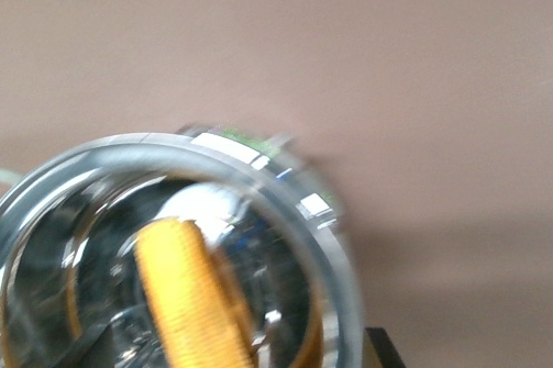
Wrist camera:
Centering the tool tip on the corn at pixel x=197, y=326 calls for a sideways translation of 0.028 meters to the left.
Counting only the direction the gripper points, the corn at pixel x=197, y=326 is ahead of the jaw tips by 0.065 meters.
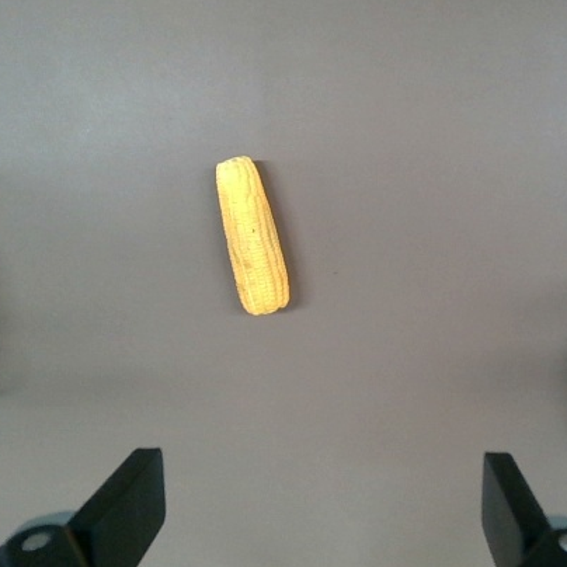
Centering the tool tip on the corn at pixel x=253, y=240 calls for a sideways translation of 0.092 meters to the left.
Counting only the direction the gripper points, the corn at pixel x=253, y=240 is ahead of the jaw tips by 0.368 meters.
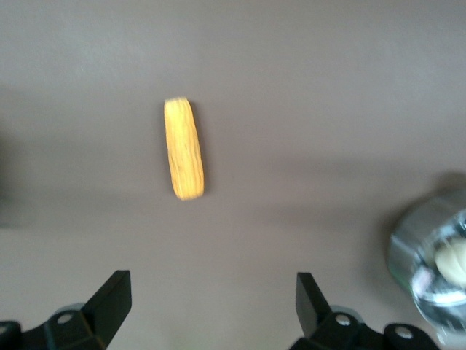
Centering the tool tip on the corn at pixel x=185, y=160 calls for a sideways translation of 0.062 meters to the left.
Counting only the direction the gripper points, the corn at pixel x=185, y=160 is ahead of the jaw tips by 0.275 meters.
